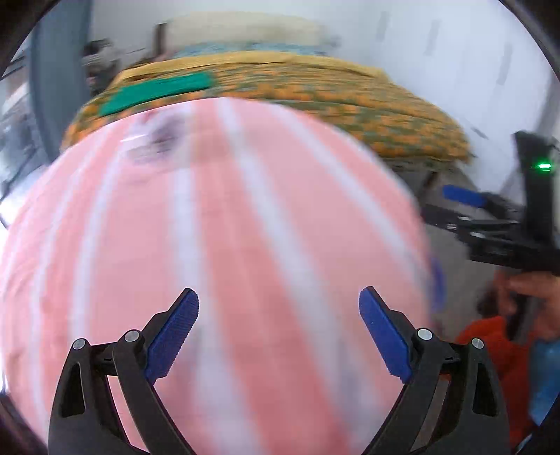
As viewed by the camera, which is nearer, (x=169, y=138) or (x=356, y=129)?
(x=169, y=138)

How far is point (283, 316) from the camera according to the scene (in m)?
0.140

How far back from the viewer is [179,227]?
0.179m

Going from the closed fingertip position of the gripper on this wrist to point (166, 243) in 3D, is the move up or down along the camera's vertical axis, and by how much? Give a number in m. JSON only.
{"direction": "up", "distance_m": 0.027}

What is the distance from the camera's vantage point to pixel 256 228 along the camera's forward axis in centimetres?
18.8

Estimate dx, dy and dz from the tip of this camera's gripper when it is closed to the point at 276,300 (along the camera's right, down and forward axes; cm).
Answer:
(-0.2, 1.2, 1.6)

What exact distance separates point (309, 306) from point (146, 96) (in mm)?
650

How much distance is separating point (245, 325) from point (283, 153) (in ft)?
0.729

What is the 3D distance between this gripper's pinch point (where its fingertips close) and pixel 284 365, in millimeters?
51

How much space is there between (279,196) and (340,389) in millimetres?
181

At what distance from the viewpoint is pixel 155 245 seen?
0.164 m

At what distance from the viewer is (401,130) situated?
605 millimetres

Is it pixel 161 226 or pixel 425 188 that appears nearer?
pixel 161 226

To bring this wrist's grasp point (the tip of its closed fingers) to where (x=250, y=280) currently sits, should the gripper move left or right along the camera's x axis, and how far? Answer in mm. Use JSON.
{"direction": "left", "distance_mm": 21}

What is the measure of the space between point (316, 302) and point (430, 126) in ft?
3.160

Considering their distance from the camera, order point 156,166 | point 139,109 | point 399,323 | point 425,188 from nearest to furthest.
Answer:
point 399,323
point 156,166
point 139,109
point 425,188

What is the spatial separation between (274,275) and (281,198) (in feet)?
0.290

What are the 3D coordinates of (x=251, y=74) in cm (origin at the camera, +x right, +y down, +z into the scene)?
(-10.2, -59.1, 62.5)

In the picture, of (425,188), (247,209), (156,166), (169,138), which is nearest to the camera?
(247,209)

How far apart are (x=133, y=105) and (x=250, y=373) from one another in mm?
640

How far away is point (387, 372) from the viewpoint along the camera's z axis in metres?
0.116

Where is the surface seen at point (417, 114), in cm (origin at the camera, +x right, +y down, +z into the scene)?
(59.0, -51.1, 66.7)

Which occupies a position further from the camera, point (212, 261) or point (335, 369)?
point (212, 261)

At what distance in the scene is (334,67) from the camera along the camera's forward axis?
1.029 m

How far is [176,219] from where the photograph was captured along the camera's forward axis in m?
0.184

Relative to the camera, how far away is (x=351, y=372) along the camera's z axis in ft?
0.384

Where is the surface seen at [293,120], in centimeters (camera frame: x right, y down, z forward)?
(2.6, -21.1, 35.9)
